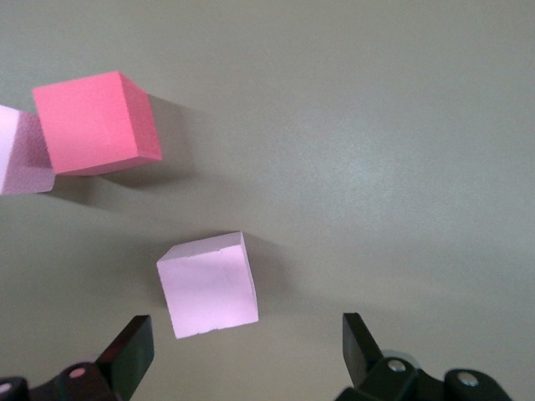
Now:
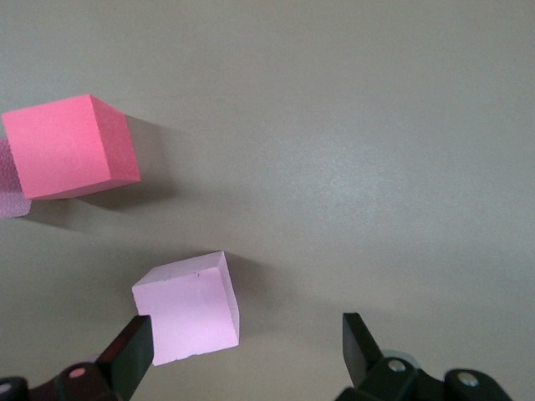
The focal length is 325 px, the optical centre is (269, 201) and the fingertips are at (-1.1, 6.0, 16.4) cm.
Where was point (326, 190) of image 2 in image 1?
[344, 174]
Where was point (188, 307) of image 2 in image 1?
[211, 282]
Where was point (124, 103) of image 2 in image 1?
[147, 82]
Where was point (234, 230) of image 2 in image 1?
[253, 211]
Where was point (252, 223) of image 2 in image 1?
[270, 205]
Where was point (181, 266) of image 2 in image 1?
[203, 244]
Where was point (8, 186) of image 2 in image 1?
[35, 162]
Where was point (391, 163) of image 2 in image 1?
[409, 149]
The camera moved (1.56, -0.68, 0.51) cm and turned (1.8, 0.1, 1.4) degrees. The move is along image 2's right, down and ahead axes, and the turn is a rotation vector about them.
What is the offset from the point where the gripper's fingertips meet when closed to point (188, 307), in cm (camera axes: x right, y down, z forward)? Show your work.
In image 1: (211, 282)
Lens distortion: small
Corrected for the turn = (211, 282) rotated by (-1.8, -0.1, -1.4) degrees = (212, 294)
Disparity in x = 212 − 188 = 24 px
Pixels from centre = 212 − 269 = -57 px
Depth = (focal length × move right − pixels from centre × move ahead) / disparity = (325 × 1.56 − (-57) × 0.51) / 24 = (507 − (-29.07)) / 24 = 536.07 / 24 = 22.3 cm
Right of the camera = (x − centre x) × depth / focal length = (188 − 269) × 22.3 / 325 = -5.6 cm
Down from the camera = (y − centre y) × depth / focal length = (307 − 201) × 22.3 / 325 = 7.3 cm
From the fingertips = (right, down, depth) − fingertips = (-5.6, 7.3, 22.3) − (-1.1, 6.0, 16.4) = (-4.5, 1.3, 5.9) cm
Between the fingers? no
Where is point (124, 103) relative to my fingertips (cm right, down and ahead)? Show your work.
In image 1: (147, 82)
Lens distortion: small
Corrected for the turn = (147, 82) rotated by (-1.8, -0.1, -1.4) degrees = (145, 96)
Disparity in x = 145 − 124 = 21 px
Pixels from centre = 145 − 269 = -124 px
Depth = (focal length × move right − pixels from centre × move ahead) / disparity = (325 × 1.56 − (-124) × 0.51) / 21 = (507 − (-63.24)) / 21 = 570.24 / 21 = 27.2 cm
Right of the camera ≈ -12.2 cm
Down from the camera ≈ -8.3 cm
From the fingertips = (right, down, depth) − fingertips = (-12.2, -8.3, 27.2) − (-1.1, 6.0, 16.4) = (-11.1, -14.3, 10.8) cm
Between the fingers? no
